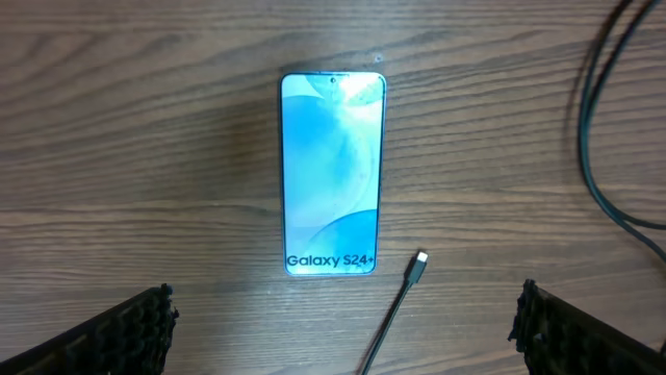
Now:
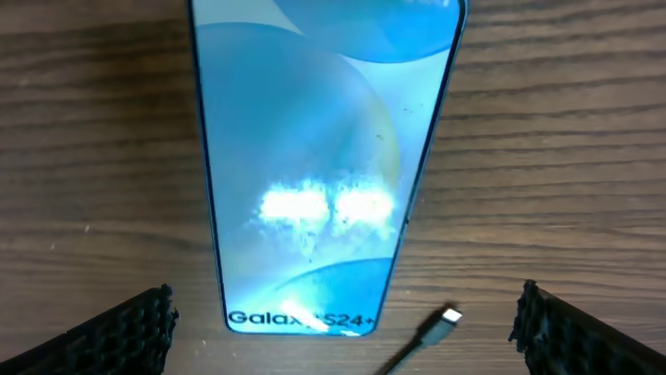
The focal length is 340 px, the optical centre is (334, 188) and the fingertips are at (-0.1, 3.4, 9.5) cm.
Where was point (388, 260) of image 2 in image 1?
[375, 211]
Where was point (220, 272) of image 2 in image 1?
[284, 224]
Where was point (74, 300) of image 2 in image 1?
[200, 256]
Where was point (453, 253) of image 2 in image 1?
[412, 210]
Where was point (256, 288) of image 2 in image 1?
[303, 236]
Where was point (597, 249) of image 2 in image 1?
[497, 203]
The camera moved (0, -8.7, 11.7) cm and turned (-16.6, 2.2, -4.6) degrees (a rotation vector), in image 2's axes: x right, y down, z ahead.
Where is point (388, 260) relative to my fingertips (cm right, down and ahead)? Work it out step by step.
In image 1: (375, 211)
Lens distortion: small
Corrected for the turn = (375, 211) rotated by (16.6, -2.2, 4.6) degrees = (364, 114)
Shift in y = 114 − 260 = -146 px
Pixels from centre = 114 − 188 = -74 px
Depth = (focal length × move down − pixels from centre × move ahead) ÷ shift = (340 × (-8.7) − (-74) × 11.7) ÷ (-146) = (-2958 − (-865.8)) ÷ (-146) = -2092.2 ÷ (-146) = 14.3 cm
Right of the camera = (x − centre x) × depth ÷ focal length = (388 − 334) × 14.3 ÷ 340 = 2.3 cm
Down from the camera = (y − centre y) × depth ÷ focal length = (260 − 188) × 14.3 ÷ 340 = 3.0 cm
Offset = (right, down, depth) − fingertips = (2.3, 3.0, 14.3) − (-0.1, 3.4, 9.5) = (2.4, -0.4, 4.8) cm
If I closed now, would that point be between the fingertips? no
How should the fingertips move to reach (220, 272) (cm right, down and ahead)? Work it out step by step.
In image 1: (284, 224)
Lens distortion: small
Corrected for the turn = (284, 224) rotated by (16.6, -2.2, 4.6) degrees = (271, 120)
Shift in y = 120 − 272 = -152 px
Pixels from centre = 120 − 188 = -68 px
Depth = (focal length × move down − pixels from centre × move ahead) ÷ shift = (340 × (-8.7) − (-68) × 11.7) ÷ (-152) = (-2958 − (-795.6)) ÷ (-152) = -2162.4 ÷ (-152) = 14.2 cm
Right of the camera = (x − centre x) × depth ÷ focal length = (220 − 334) × 14.2 ÷ 340 = -4.8 cm
Down from the camera = (y − centre y) × depth ÷ focal length = (272 − 188) × 14.2 ÷ 340 = 3.5 cm
Offset = (right, down, depth) − fingertips = (-4.8, 3.5, 14.2) − (-0.1, 3.4, 9.5) = (-4.7, 0.1, 4.7) cm
If I closed now, would that point be between the fingertips? no
